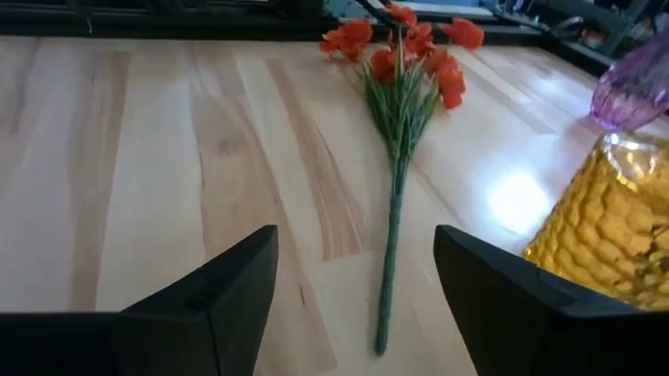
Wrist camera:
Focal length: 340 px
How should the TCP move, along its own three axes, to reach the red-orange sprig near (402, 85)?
4.7 centimetres right, 3.4 centimetres up and 19.6 centimetres forward.
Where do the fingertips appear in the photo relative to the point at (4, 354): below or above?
Above.
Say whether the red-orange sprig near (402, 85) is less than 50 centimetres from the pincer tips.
Yes.
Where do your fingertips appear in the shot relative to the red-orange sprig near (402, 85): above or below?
Below.
